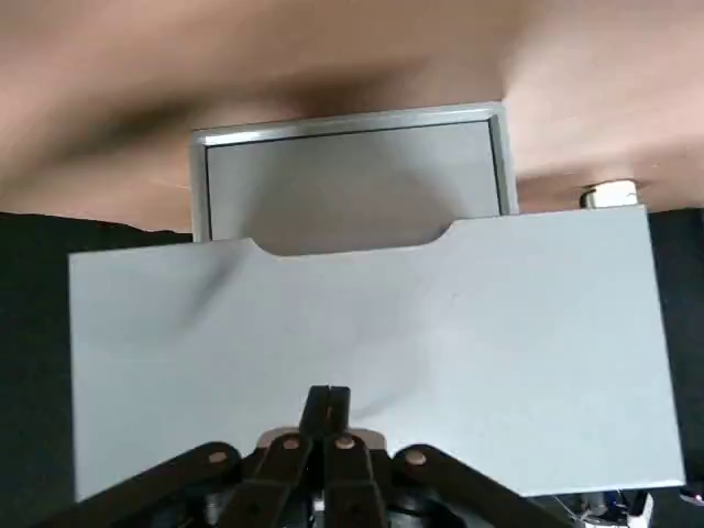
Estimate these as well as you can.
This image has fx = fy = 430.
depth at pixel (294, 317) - 23 centimeters
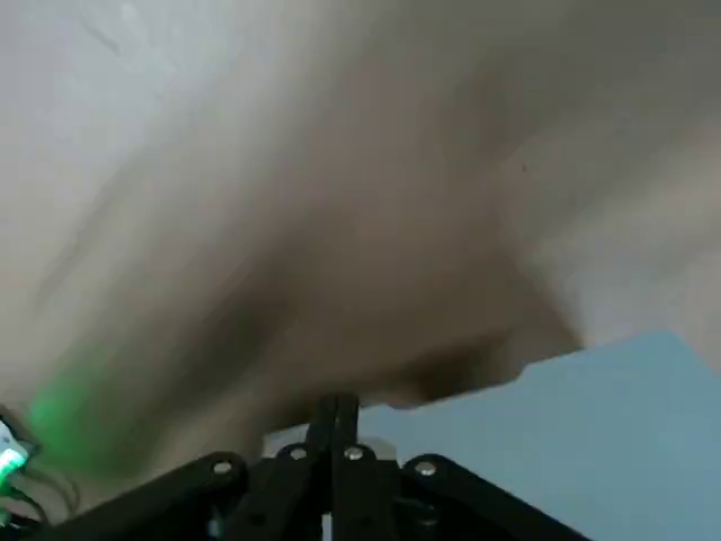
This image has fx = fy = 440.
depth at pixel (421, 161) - 40 centimeters
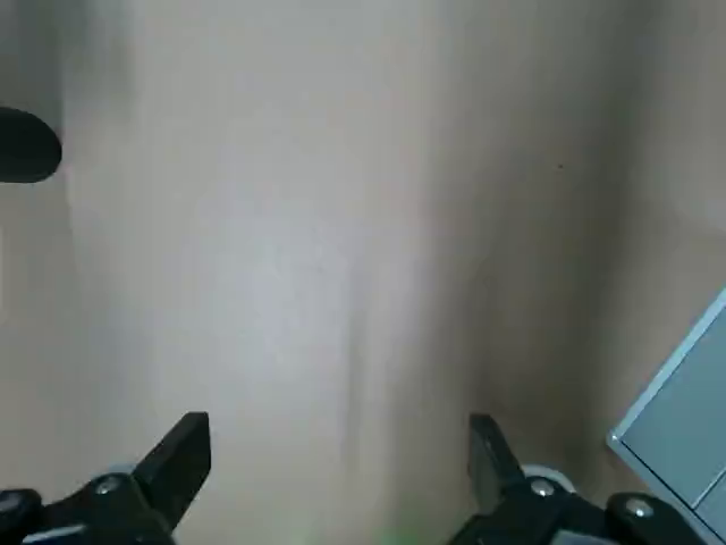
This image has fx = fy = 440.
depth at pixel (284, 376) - 66 centimeters
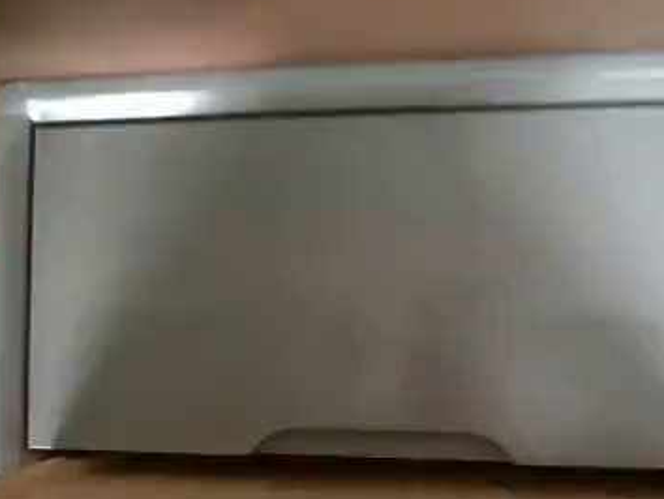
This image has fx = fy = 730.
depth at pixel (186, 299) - 31 centimeters
